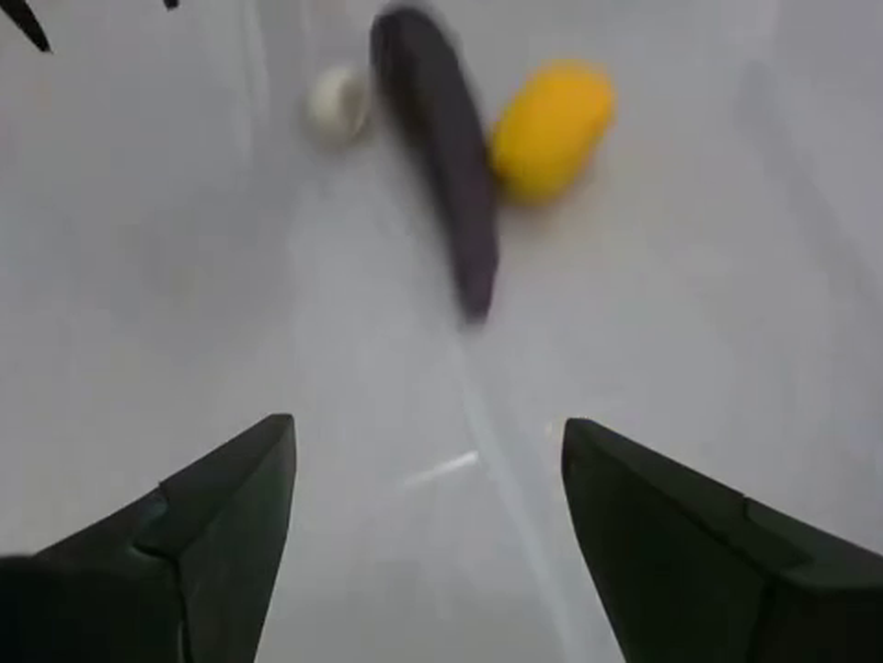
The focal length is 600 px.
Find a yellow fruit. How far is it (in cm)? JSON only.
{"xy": [556, 118], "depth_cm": 25.4}
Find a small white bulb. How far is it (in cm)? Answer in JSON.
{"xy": [341, 93], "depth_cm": 28.2}
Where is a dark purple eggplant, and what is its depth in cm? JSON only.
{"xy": [414, 56], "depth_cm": 27.5}
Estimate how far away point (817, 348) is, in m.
0.252
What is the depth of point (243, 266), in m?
0.276
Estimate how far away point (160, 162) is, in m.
0.302
